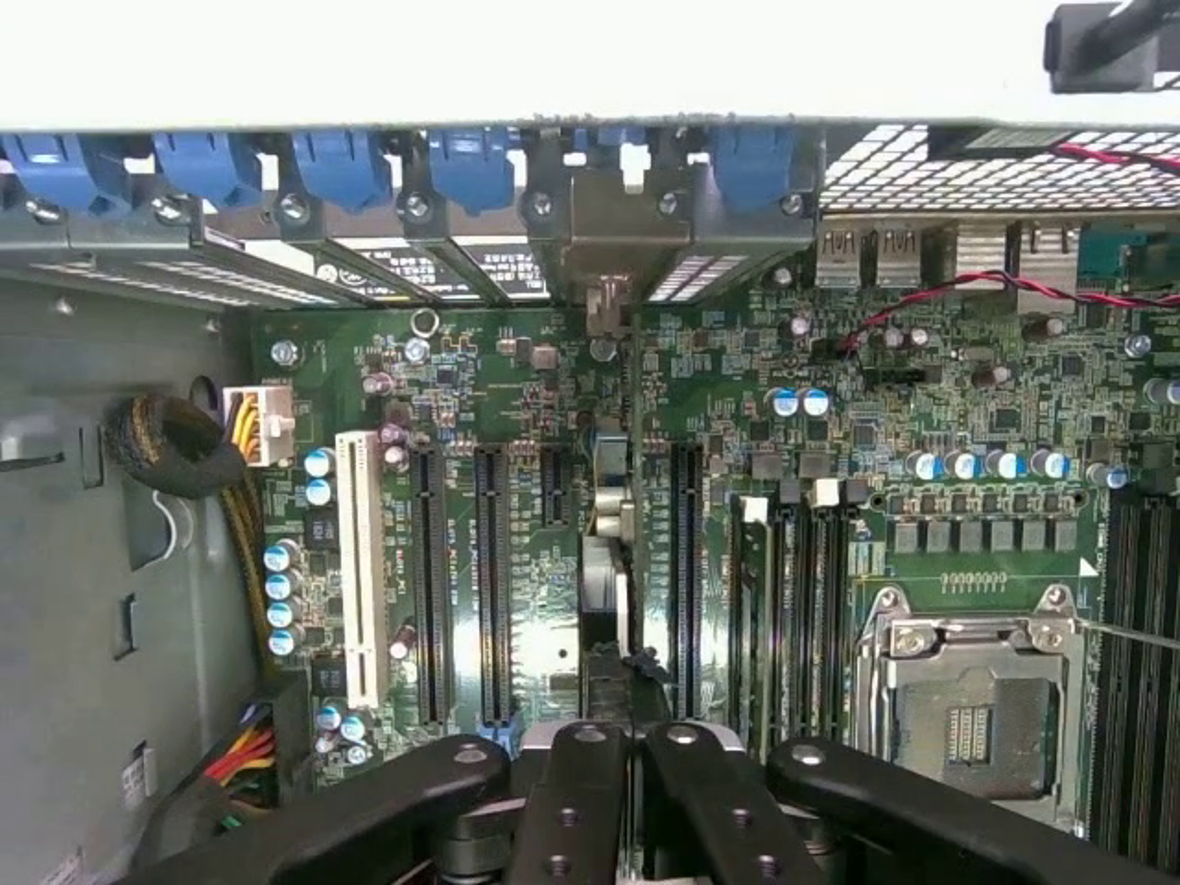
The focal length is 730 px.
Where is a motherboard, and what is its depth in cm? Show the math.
Position in the image: (871, 530)
Opposite edges: (264, 509), (1134, 566)
Size in the image = √((1134 − 264)² + (566 − 509)²) = 872 px
Actual size ≈ 28.2 cm
Distance from the camera = focal length × actual size / size in the image = 730 × 28.2 / 872 = 23.6 cm
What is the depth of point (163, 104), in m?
0.077
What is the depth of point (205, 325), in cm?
21.2
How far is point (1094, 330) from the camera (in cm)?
22.9
